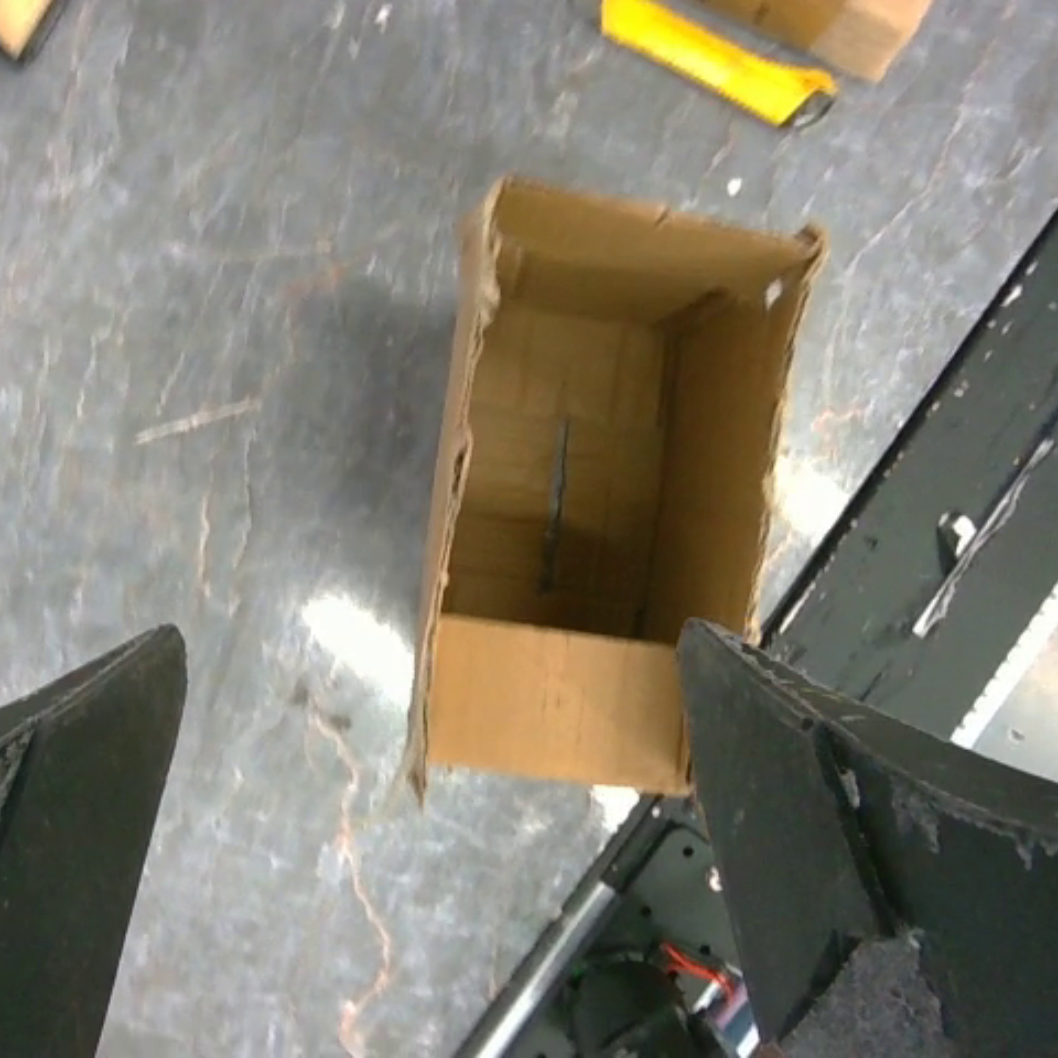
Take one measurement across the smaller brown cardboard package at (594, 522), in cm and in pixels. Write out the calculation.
Real size: about 20.8 cm
Edges: (551, 777), (649, 205)
Apparent size = sqrt((649 - 551)^2 + (777 - 205)^2) = 580 px
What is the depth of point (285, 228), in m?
0.450
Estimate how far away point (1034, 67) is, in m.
0.457
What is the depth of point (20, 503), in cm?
45.4
